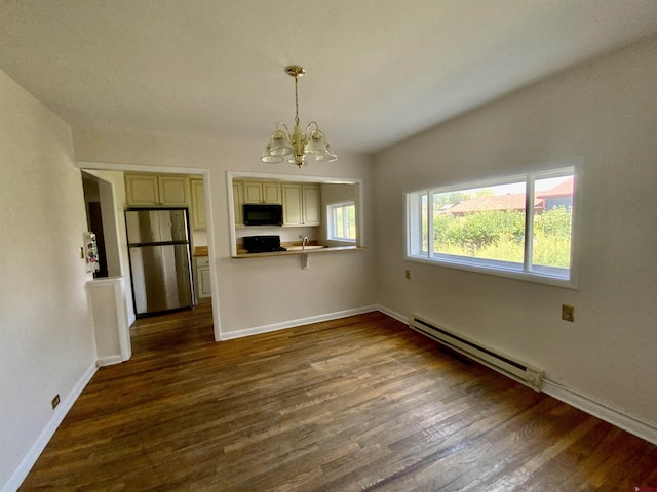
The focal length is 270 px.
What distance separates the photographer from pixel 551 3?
1.30 meters

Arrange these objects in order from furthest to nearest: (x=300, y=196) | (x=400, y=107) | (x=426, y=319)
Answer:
(x=300, y=196) > (x=426, y=319) > (x=400, y=107)

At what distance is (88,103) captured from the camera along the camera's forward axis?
215cm

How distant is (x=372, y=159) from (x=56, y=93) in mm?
3336

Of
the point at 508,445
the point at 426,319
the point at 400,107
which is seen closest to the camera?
the point at 508,445

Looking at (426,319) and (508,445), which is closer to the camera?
(508,445)

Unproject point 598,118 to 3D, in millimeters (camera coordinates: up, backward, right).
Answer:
(845, -1796, 1789)

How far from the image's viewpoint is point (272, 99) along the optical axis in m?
2.20

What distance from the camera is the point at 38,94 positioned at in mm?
1990

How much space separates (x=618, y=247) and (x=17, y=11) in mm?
3483

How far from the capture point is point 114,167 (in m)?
2.77

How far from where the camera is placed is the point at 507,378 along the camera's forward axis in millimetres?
2355

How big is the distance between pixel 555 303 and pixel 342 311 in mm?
2528

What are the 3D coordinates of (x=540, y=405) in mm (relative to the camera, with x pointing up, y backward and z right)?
(-1185, -2016, 1573)

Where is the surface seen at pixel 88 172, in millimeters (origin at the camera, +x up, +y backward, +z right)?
(786, -2910, -2568)

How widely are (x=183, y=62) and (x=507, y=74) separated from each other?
218 centimetres

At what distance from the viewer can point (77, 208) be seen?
262 cm

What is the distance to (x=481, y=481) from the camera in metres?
1.45

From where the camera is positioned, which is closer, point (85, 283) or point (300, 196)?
point (85, 283)

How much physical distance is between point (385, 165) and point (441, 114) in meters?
1.22

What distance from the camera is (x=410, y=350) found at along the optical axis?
2926 mm

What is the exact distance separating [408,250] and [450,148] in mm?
1327

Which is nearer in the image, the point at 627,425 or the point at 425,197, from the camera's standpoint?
the point at 627,425
